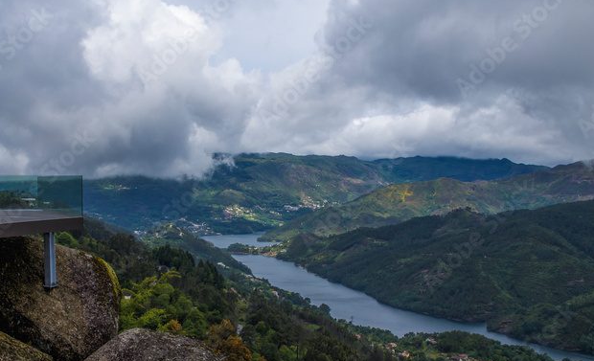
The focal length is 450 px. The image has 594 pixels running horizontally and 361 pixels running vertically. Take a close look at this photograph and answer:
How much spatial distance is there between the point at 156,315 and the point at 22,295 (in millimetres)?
17006

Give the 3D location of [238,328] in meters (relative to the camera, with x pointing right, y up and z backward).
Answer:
(-6.83, -16.97, -49.86)

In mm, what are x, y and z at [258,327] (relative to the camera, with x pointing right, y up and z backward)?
(-4547, -16716, -49998)

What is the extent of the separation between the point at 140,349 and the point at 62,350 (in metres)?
1.95

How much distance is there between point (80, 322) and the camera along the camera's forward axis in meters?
9.85

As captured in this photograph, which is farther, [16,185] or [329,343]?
[329,343]

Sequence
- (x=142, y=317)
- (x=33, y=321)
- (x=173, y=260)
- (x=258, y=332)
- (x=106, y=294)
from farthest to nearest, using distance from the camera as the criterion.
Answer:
(x=173, y=260)
(x=258, y=332)
(x=142, y=317)
(x=106, y=294)
(x=33, y=321)

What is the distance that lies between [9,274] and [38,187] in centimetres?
221

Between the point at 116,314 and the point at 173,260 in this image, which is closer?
the point at 116,314

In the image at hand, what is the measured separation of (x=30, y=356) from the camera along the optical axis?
7.23m

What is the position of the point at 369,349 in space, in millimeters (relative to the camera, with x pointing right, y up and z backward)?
(11286, -27337, -72471)

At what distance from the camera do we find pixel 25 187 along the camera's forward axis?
10.1 metres

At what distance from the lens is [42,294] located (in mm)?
9473

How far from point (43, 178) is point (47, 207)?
71 cm

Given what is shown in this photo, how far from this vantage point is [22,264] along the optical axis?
944 centimetres

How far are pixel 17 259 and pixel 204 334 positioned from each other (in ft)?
73.8

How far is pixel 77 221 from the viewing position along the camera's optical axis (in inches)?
425

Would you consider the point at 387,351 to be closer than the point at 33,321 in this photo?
No

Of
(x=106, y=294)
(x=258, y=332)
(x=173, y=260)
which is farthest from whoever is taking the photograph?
(x=173, y=260)

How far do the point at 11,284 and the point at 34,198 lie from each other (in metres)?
2.17

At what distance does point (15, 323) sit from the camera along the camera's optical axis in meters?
8.85

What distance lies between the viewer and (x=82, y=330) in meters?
9.79

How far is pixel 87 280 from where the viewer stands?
1043 cm
